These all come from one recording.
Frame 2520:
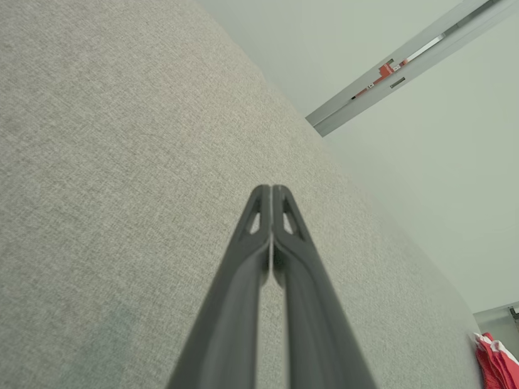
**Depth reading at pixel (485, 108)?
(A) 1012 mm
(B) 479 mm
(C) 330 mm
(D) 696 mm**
(D) 696 mm

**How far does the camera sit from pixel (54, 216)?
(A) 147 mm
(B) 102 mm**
(A) 147 mm

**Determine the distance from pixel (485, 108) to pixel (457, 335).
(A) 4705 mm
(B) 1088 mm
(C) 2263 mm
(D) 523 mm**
(D) 523 mm

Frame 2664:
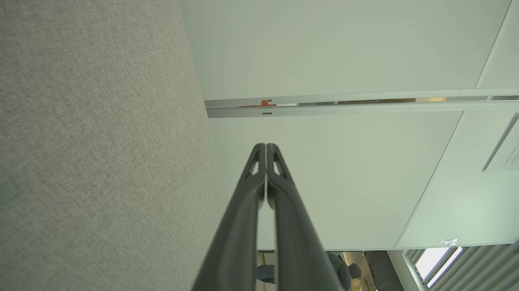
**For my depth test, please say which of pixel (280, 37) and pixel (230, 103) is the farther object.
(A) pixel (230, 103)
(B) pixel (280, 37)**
(A) pixel (230, 103)

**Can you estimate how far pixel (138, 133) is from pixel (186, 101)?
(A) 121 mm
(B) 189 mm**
(A) 121 mm

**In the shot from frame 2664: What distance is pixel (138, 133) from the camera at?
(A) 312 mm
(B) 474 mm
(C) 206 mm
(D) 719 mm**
(C) 206 mm

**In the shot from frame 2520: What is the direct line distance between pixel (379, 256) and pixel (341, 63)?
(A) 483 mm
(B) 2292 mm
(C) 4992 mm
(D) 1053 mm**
(A) 483 mm

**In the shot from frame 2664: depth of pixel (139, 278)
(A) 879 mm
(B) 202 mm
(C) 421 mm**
(B) 202 mm

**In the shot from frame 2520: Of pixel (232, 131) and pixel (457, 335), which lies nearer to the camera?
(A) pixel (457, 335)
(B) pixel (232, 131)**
(B) pixel (232, 131)

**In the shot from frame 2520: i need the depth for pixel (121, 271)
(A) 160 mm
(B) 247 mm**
(A) 160 mm

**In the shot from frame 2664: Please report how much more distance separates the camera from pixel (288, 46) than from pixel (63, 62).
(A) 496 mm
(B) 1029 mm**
(A) 496 mm

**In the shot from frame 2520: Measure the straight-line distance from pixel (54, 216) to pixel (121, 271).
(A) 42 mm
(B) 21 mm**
(A) 42 mm

